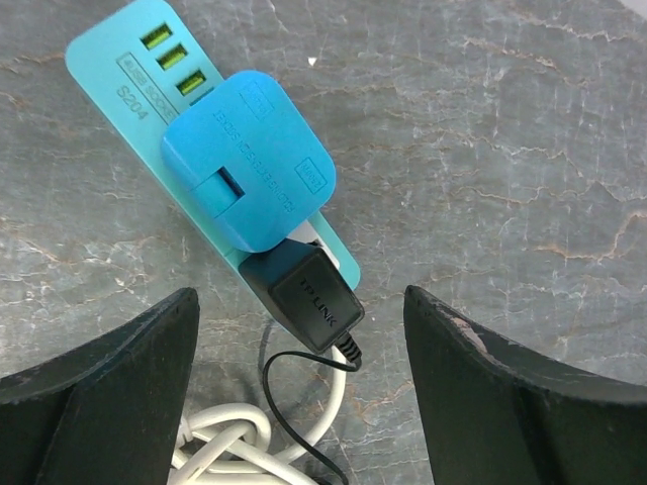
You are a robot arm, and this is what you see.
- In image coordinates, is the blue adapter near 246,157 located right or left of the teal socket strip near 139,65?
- right
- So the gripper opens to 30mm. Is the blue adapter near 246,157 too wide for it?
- yes
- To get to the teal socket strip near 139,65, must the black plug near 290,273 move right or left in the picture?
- left
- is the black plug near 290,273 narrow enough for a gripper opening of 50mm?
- yes
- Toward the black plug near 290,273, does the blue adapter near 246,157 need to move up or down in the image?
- down
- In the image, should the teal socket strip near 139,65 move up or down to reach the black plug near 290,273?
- down
